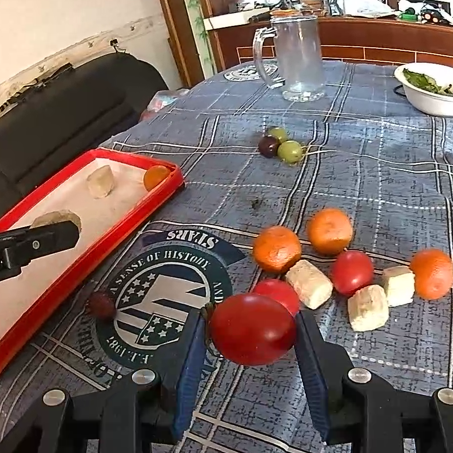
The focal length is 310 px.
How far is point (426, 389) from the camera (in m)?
0.147
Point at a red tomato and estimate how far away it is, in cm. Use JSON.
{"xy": [253, 329], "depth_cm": 10.5}
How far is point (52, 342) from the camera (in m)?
0.217
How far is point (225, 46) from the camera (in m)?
1.236
